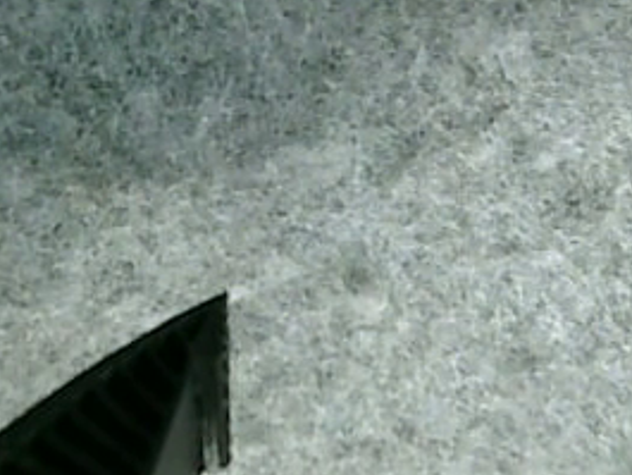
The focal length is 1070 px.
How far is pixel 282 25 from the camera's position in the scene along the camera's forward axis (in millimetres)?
150

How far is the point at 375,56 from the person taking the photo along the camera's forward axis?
15.4 cm

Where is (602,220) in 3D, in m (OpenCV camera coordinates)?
(0.044, -0.003, 0.166)

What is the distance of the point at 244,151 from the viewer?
14.9 cm

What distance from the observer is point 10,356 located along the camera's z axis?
14.1cm

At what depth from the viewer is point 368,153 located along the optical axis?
0.154 m

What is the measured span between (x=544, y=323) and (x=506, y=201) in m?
0.019

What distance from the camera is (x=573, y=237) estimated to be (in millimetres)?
164

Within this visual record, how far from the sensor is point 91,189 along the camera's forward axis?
143mm

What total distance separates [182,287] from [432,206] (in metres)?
0.039

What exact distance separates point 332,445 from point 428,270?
28mm

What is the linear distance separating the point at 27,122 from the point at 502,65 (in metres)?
0.070

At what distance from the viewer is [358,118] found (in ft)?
0.504

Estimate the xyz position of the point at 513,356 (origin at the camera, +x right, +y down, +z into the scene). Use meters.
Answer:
(0.029, 0.018, 0.162)

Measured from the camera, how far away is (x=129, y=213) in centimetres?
14.5

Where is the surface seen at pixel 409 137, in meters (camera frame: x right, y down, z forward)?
(0.014, -0.015, 0.156)
